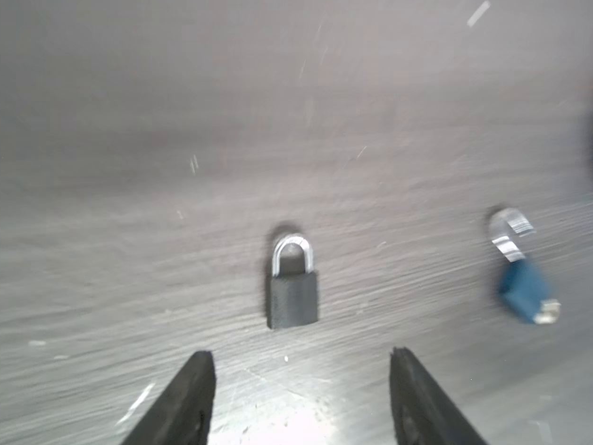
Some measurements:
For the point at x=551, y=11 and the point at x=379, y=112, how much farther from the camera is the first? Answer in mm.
From the viewpoint, the point at x=551, y=11 is farther than the point at x=379, y=112 by approximately 59 mm.
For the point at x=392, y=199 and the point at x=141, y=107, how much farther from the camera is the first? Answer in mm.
From the viewpoint, the point at x=392, y=199 is farther than the point at x=141, y=107 by approximately 52 mm.
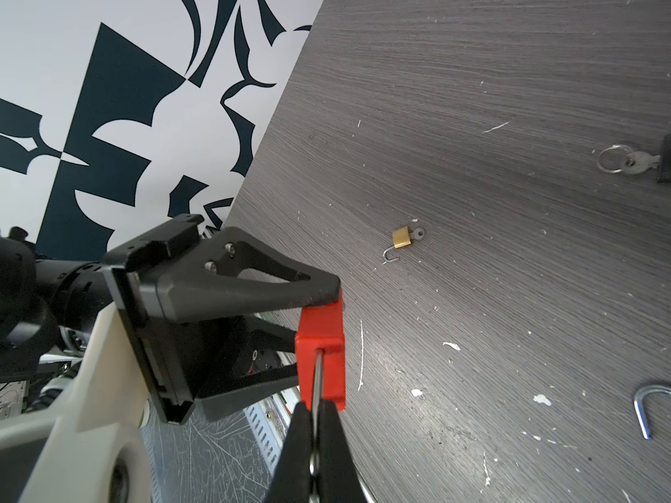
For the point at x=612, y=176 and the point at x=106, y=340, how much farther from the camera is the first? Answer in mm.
From the viewpoint, the point at x=612, y=176 is farther than the point at x=106, y=340 by approximately 132 mm.
